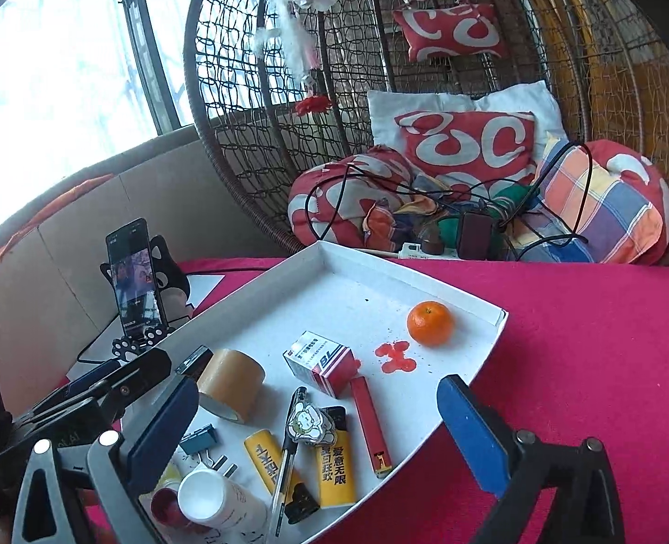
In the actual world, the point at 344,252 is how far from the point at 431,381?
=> The actual distance between the point at 344,252 and the point at 431,381 is close to 18.3 cm.
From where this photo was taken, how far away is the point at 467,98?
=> The distance between the lens and the point at 467,98 is 68.4 cm.
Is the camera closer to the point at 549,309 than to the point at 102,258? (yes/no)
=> yes
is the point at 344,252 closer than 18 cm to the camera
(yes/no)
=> no
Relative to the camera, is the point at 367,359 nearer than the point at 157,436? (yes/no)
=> no
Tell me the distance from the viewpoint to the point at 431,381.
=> The range from the camera to the point at 431,381 is 21.0 cm.
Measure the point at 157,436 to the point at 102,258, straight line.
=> The direct distance between the point at 157,436 and the point at 102,258 works out to 49.9 cm.
